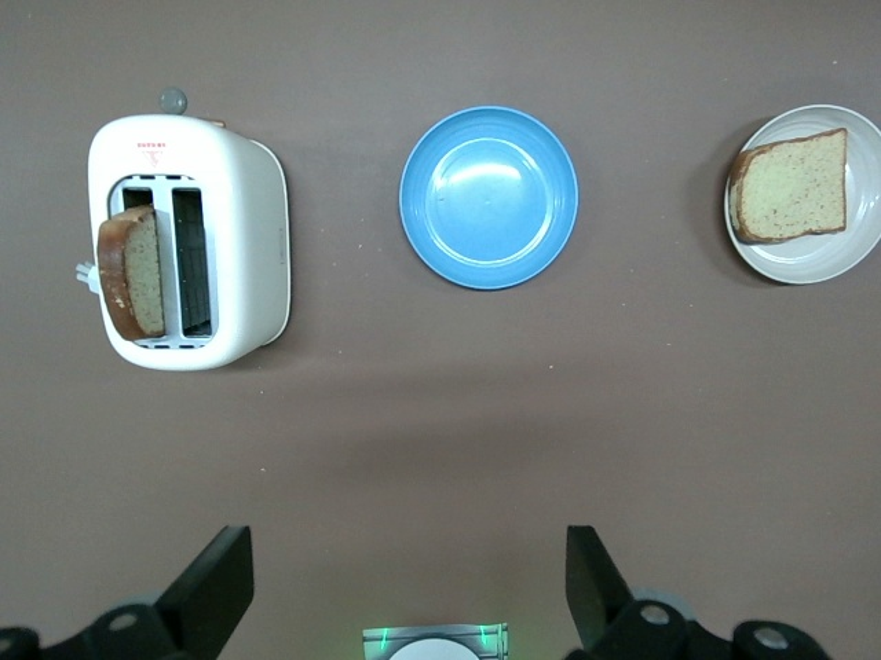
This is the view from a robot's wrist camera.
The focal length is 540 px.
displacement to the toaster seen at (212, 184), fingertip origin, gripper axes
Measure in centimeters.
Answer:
left 18.8cm; up 16.5cm; forward 30.2cm
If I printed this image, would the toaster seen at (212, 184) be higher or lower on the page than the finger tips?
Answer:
higher
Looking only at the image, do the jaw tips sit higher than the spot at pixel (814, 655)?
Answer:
yes
